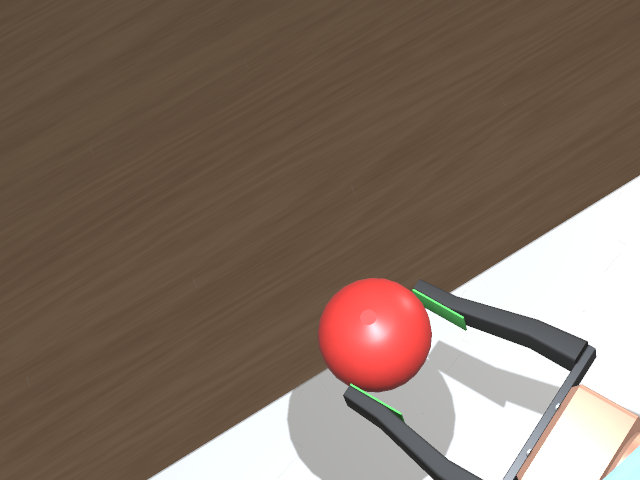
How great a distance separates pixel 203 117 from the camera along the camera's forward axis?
9.107 ft

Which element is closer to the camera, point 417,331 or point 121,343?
point 417,331

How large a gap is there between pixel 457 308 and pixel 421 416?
0.290 metres

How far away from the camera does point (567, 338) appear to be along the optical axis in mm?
1378

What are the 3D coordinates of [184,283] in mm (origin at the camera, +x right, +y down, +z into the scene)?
(-162, 52, 2649)

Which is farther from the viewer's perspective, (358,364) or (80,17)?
(80,17)

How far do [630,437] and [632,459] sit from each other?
6.55 inches

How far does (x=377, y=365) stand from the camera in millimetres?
1376

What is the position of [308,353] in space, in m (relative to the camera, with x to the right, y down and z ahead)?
(-0.014, 0.133, 2.601)

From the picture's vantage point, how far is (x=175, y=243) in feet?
8.788

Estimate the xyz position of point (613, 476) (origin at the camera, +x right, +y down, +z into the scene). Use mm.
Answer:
(157, 127, 1183)

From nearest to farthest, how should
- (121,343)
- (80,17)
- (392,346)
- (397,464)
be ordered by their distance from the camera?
1. (392,346)
2. (397,464)
3. (121,343)
4. (80,17)

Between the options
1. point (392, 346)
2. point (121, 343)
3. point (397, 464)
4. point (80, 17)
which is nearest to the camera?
point (392, 346)

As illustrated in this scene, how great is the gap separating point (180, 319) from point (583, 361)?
128.8 centimetres

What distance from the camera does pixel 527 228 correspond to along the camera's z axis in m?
2.694

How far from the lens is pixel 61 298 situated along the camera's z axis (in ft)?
8.652

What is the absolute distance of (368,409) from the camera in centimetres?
138.2

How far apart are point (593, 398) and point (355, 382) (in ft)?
0.488

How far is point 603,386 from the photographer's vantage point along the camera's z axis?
1.689 m

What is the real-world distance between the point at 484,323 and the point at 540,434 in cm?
8.2

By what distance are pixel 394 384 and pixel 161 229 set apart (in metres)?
1.323

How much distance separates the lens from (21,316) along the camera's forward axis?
2624 mm

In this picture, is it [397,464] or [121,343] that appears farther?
[121,343]
